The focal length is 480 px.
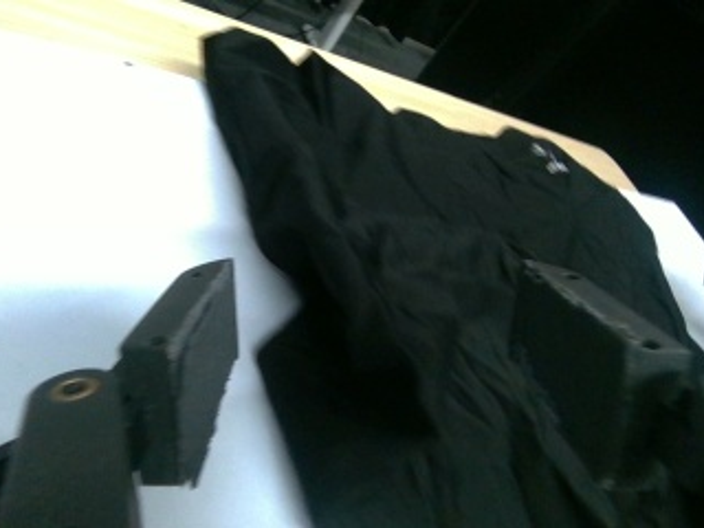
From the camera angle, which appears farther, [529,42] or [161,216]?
[529,42]

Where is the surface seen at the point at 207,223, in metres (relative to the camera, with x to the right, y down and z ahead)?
(-0.051, -0.014, 0.168)

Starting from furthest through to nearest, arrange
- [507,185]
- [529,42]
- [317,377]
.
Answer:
[529,42] > [507,185] > [317,377]

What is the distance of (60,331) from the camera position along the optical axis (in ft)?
0.401

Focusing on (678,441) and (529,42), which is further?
(529,42)

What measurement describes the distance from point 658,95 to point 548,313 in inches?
47.38

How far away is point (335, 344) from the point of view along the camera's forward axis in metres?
0.167

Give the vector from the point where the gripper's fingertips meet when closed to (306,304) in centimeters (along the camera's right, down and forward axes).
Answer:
(-2.2, 0.7, 5.8)

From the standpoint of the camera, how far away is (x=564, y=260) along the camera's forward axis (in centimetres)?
30.1

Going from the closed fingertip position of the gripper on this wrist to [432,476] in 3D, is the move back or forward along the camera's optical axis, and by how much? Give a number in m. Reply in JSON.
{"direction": "forward", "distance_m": 0.043}

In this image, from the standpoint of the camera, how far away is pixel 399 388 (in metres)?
0.166

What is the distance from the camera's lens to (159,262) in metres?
0.149

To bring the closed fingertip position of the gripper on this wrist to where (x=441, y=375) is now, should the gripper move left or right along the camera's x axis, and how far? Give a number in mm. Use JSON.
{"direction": "right", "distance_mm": 29}

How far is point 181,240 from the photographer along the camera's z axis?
15.8 centimetres

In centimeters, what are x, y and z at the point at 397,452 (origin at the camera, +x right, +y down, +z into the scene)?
(1.4, 6.1, 15.5)

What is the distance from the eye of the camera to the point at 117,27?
21.4 centimetres

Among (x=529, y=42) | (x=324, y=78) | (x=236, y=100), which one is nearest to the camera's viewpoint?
(x=236, y=100)

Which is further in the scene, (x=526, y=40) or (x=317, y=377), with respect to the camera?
(x=526, y=40)

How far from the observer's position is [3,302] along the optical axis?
0.389 ft

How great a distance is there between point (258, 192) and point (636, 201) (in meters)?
0.427

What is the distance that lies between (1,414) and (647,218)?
19.96 inches

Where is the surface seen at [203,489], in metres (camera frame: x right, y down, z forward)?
(-0.038, 0.058, 0.121)

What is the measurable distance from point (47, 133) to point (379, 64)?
205.3 cm

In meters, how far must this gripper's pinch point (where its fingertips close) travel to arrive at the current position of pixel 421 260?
0.103

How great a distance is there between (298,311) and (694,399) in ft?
0.403

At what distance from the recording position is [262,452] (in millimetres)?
134
